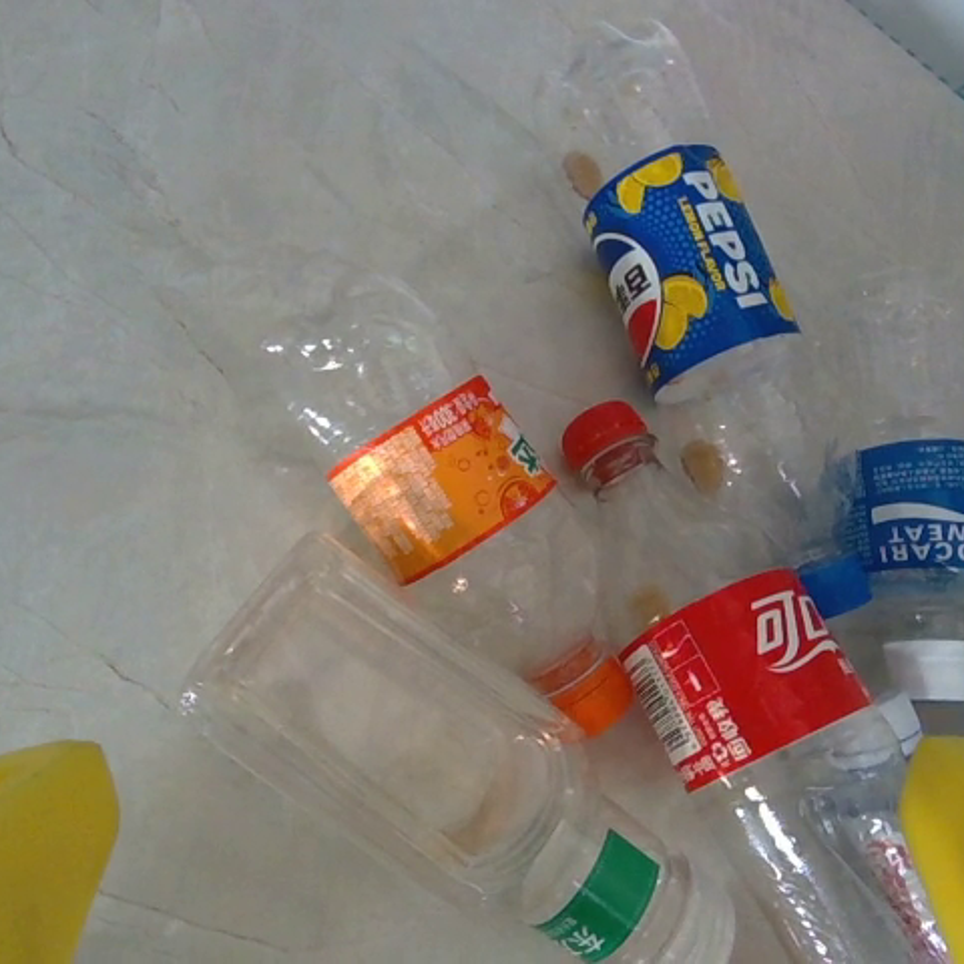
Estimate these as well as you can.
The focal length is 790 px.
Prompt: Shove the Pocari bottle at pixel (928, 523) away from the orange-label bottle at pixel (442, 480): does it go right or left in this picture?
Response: Right

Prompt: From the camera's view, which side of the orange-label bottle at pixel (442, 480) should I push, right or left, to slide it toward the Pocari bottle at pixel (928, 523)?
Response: Left

